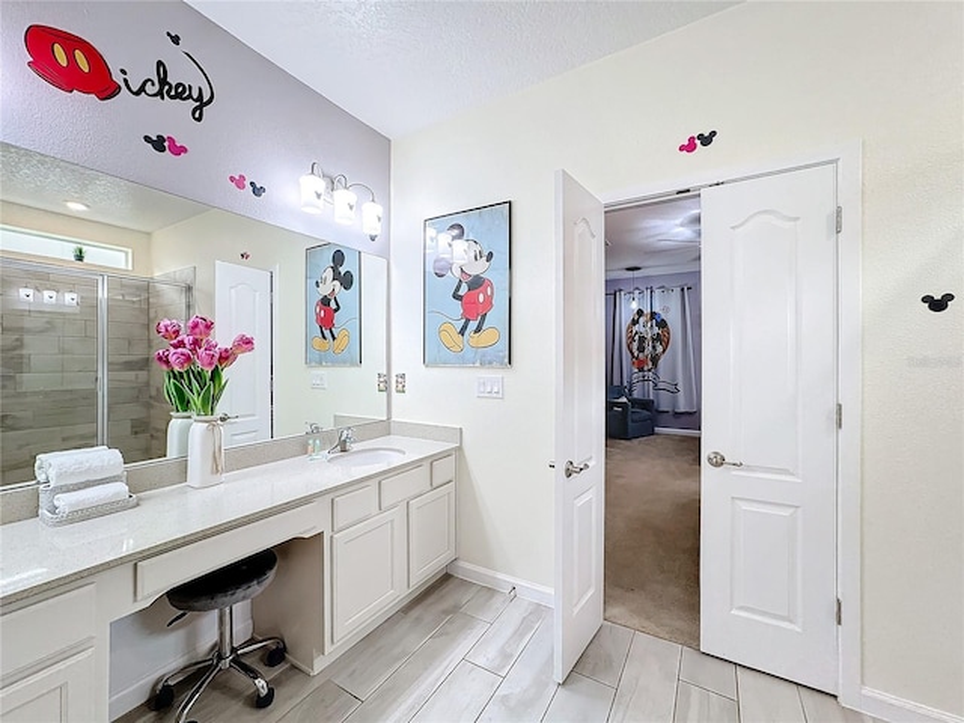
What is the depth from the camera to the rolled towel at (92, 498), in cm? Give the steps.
Edges: (55, 507), (129, 489)
True size across the line of sight ≈ 25.1 cm
Size in pixels = √((129 − 55)² + (507 − 489)²) = 76 px
Focal length ≈ 410 px
Distance from the camera = focal length × true size ÷ size in pixels = 410 × 25.1 ÷ 76 = 135.4 cm
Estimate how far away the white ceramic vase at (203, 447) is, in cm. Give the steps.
Edges: (207, 416), (204, 487)
True size across the line of sight ≈ 29.7 cm
Size in pixels = √((207 − 204)² + (487 − 416)²) = 71 px
Distance from the camera = focal length × true size ÷ size in pixels = 410 × 29.7 ÷ 71 = 171.5 cm
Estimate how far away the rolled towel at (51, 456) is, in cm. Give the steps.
Edges: (36, 481), (105, 445)
True size across the line of sight ≈ 26.1 cm
Size in pixels = √((105 − 36)² + (481 − 445)²) = 78 px
Distance from the camera = focal length × true size ÷ size in pixels = 410 × 26.1 ÷ 78 = 137.2 cm
